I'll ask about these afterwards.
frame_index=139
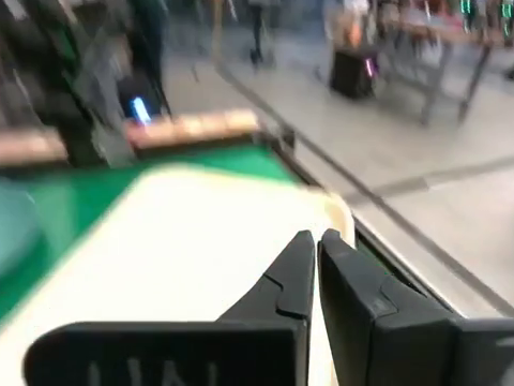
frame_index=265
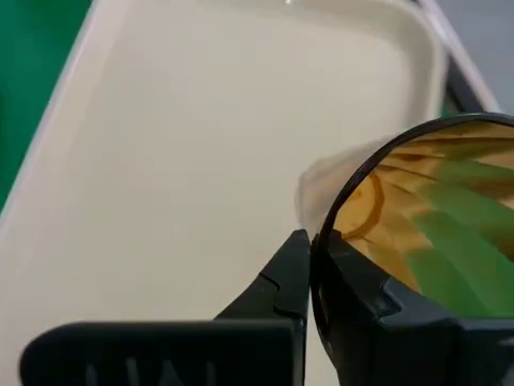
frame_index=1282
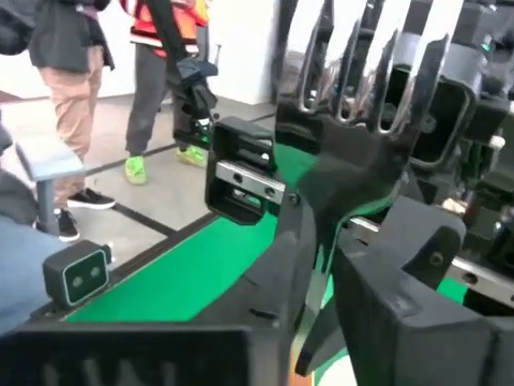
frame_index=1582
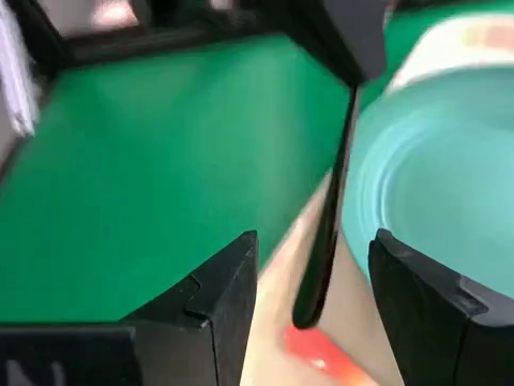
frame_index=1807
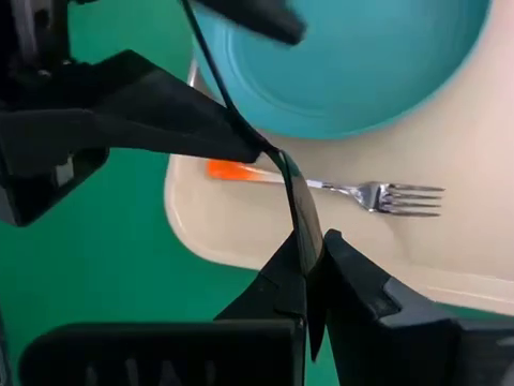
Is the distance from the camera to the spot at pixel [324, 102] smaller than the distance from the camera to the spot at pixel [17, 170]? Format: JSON {"estimate": false}
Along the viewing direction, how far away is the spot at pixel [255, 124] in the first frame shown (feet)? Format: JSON {"estimate_ft": 2.6}
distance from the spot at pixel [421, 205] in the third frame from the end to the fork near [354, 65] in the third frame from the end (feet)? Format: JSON {"estimate_ft": 0.2}
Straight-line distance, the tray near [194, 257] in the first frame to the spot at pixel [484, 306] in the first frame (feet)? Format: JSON {"estimate_ft": 4.8}
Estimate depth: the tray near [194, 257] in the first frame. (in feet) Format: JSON {"estimate_ft": 1.5}
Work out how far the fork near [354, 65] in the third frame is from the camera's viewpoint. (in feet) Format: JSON {"estimate_ft": 0.3}
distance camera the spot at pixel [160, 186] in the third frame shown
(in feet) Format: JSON {"estimate_ft": 7.6}
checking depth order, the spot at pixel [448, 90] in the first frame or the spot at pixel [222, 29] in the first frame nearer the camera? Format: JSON {"estimate": "spot at pixel [448, 90] in the first frame"}
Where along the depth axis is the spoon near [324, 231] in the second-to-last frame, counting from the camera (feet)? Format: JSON {"estimate_ft": 0.8}
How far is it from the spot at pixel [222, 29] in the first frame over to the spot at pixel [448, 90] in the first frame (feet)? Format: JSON {"estimate_ft": 8.5}
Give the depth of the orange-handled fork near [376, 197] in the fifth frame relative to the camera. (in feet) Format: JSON {"estimate_ft": 0.9}
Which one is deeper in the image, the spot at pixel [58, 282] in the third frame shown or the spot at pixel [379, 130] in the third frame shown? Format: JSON {"estimate": "spot at pixel [58, 282] in the third frame shown"}
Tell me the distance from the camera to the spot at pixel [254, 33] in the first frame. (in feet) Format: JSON {"estimate_ft": 13.4}
